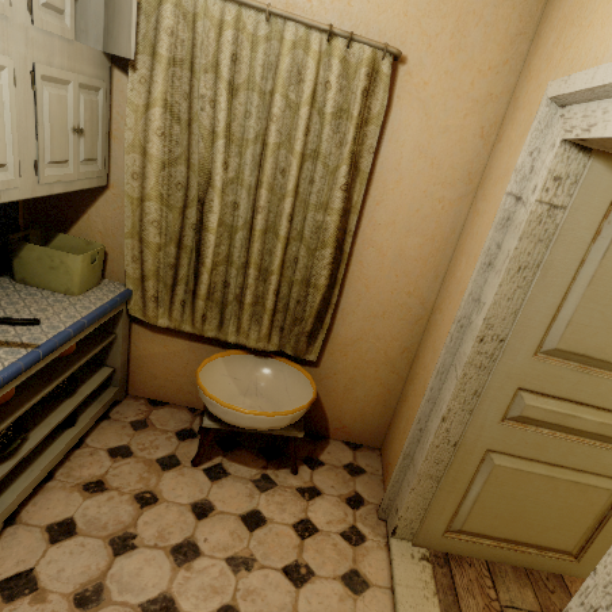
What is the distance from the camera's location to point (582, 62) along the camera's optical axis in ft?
5.15

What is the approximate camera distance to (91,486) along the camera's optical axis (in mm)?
2299

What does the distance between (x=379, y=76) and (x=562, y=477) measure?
7.21 feet

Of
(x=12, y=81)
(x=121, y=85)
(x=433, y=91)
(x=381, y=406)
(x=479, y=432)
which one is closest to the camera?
(x=12, y=81)

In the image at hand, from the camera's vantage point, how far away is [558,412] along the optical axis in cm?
188

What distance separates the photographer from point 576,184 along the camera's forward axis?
1592 millimetres

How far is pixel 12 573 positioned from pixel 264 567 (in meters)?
1.03

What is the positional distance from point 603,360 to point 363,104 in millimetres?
1641

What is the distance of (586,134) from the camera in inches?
54.4

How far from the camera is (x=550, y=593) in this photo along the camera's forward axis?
212cm

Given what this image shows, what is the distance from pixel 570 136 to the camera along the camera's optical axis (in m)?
1.49

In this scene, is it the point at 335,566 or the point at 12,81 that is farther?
the point at 335,566

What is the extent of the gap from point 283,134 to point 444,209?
960 mm

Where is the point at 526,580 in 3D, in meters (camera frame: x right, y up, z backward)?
(1.25, -1.56, -2.18)

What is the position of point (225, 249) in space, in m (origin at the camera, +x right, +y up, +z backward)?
(-0.44, 0.30, -2.58)

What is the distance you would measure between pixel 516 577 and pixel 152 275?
2729 mm

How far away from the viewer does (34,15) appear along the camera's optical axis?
183cm

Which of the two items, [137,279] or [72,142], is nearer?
[72,142]

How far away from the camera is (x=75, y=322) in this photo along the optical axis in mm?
2209

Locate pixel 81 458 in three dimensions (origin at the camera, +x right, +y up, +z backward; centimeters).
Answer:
(-122, -86, -247)

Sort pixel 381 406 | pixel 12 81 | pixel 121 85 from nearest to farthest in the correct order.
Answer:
1. pixel 12 81
2. pixel 121 85
3. pixel 381 406

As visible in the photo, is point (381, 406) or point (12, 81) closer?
point (12, 81)

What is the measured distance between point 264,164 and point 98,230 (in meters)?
1.08
